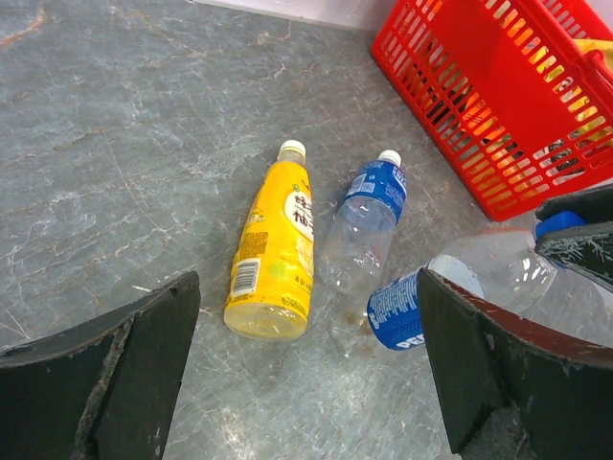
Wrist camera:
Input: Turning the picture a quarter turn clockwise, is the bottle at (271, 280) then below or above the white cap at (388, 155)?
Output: above
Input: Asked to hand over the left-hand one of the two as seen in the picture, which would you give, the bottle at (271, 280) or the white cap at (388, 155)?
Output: the bottle
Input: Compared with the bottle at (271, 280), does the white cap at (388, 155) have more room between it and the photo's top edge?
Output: no
